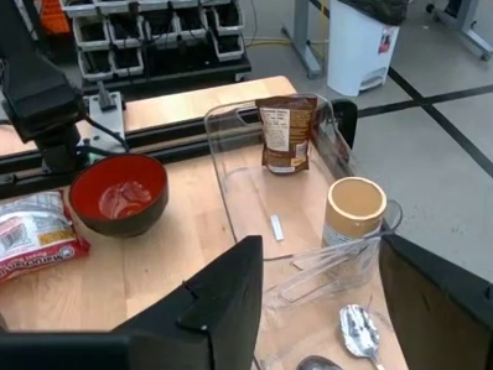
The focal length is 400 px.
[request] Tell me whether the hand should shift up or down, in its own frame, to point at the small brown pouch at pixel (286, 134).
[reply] Down
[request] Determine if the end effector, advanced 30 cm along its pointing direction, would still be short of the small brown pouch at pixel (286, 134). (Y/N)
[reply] Y
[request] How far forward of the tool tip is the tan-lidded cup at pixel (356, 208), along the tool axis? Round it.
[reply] About 0.27 m
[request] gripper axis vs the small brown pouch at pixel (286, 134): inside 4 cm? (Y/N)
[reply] N
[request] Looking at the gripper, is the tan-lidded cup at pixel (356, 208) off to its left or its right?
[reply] Right
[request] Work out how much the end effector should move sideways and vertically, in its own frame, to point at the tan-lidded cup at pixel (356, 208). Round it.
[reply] 0.06 m to the right, 0.11 m down
